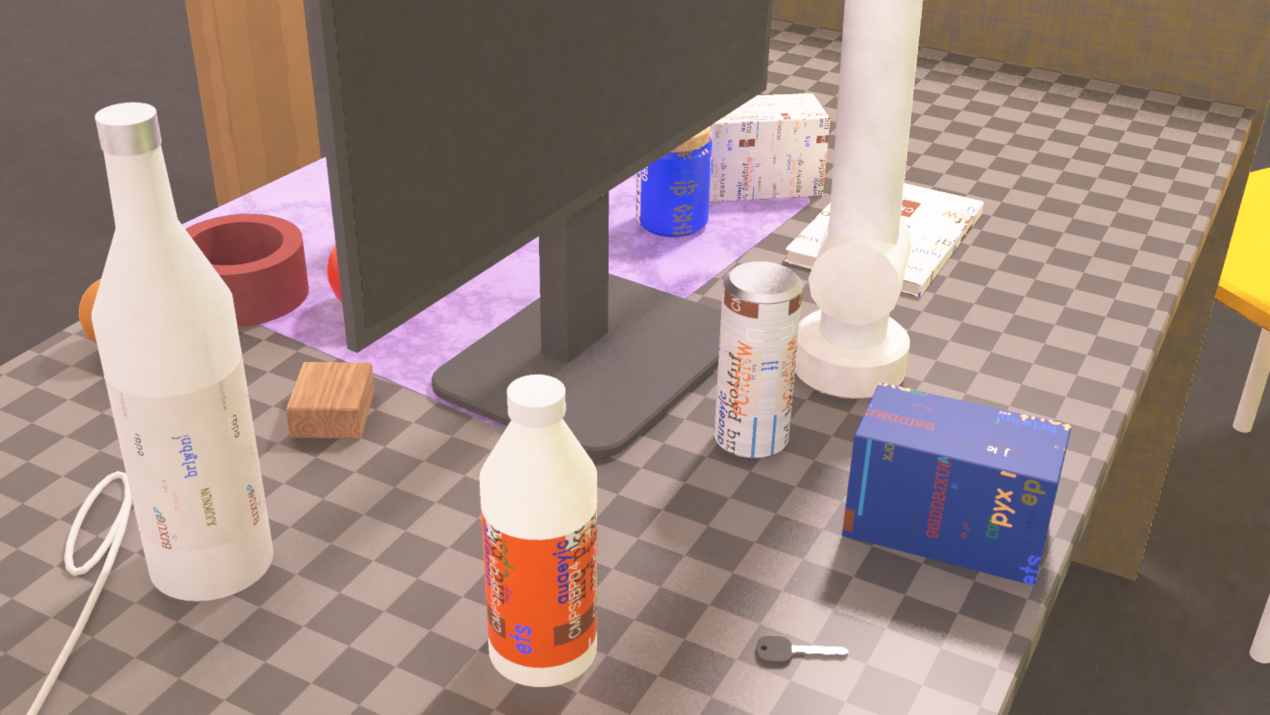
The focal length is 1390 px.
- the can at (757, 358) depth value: 926 mm
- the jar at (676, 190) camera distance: 1225 mm
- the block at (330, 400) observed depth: 983 mm
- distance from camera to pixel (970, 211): 1283 mm
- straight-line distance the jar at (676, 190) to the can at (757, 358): 337 mm
